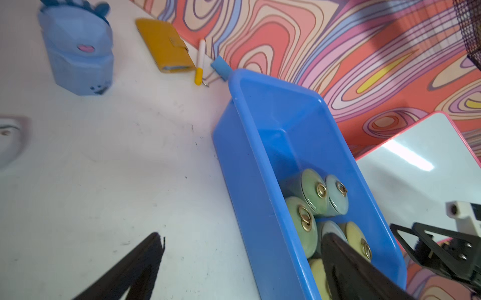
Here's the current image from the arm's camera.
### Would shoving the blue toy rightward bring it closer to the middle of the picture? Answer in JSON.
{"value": "yes"}

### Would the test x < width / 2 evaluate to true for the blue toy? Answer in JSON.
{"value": "yes"}

